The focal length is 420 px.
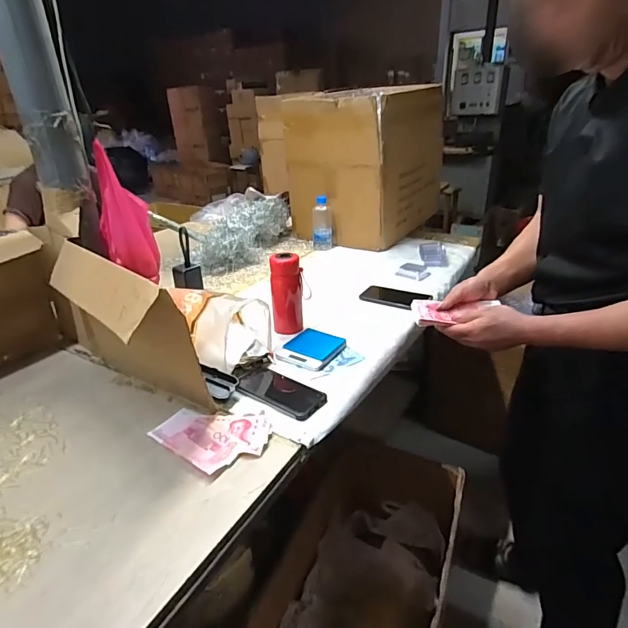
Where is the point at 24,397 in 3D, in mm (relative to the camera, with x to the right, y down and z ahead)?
(-550, 158, 791)

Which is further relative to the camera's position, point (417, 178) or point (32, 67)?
point (417, 178)

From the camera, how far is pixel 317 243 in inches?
60.46

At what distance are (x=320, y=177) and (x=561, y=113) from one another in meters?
0.855

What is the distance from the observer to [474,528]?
4.299 feet

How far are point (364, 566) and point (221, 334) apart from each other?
75.2 cm

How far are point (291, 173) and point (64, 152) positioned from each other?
0.890 m

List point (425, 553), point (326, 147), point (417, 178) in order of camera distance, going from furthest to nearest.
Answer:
point (417, 178) > point (326, 147) > point (425, 553)

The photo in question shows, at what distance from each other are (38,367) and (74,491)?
41.0 cm

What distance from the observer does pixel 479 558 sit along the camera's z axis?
128.2 cm

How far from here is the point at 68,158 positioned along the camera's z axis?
0.800 meters

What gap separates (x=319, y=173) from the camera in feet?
4.938

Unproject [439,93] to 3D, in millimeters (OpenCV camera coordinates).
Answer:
(447, -791, 1514)

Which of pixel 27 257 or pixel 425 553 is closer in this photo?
pixel 27 257

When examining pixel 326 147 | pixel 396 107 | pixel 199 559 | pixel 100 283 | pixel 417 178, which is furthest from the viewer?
pixel 417 178

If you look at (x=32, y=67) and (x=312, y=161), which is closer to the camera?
(x=32, y=67)

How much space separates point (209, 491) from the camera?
57.6 cm

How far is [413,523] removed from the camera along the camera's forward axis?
113.2 cm

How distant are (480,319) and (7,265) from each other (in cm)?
91.7

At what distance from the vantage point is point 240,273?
1.344 metres

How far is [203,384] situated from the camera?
0.675 m

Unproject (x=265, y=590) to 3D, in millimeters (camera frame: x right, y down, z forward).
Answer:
(-92, 526, 805)

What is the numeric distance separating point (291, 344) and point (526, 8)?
2.229ft
